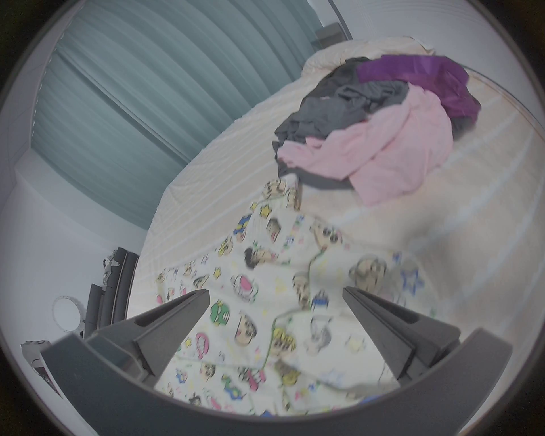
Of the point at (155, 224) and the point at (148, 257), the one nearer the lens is the point at (148, 257).
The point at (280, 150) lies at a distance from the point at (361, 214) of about eight inches.
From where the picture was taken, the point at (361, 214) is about seven inches away.
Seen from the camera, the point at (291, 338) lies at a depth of six inches.
